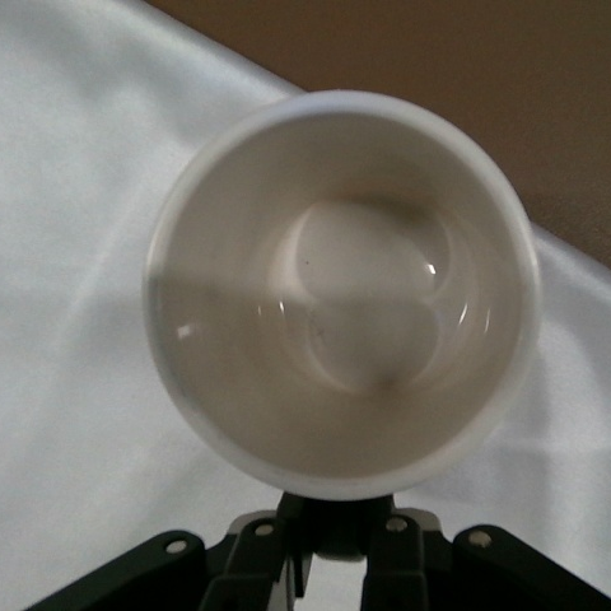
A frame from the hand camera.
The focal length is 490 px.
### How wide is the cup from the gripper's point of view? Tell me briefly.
The estimated width of the cup is 3.9 in.

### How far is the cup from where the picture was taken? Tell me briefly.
In camera coordinates, the cup has a depth of 7.6 in.

